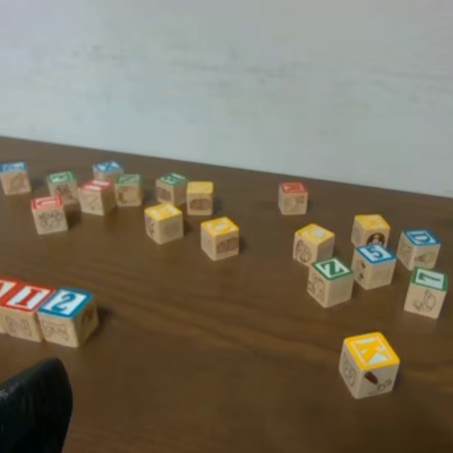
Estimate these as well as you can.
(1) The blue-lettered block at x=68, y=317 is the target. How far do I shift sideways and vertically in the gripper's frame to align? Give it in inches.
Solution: left by 6.0 in; down by 4.3 in
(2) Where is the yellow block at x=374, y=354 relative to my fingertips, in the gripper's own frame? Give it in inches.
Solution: right by 2.6 in; down by 5.0 in; forward by 6.5 in
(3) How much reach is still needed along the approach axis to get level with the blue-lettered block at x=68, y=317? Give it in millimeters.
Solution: 183 mm
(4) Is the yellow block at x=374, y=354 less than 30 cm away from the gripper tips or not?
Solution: yes
